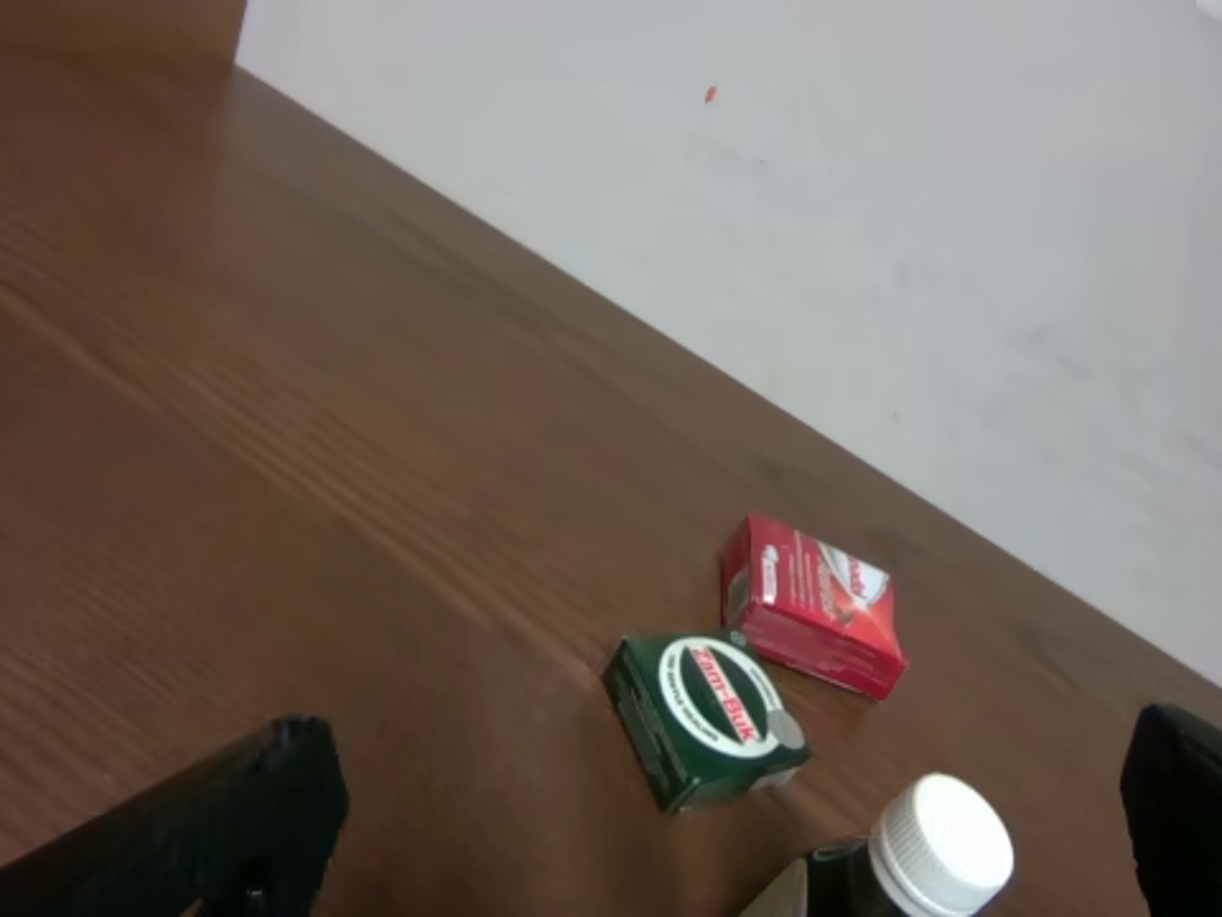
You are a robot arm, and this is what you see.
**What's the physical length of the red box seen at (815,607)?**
0.095 m

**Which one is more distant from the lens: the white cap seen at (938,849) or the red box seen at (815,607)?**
the red box

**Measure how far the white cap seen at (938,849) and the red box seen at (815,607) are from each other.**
0.192 m

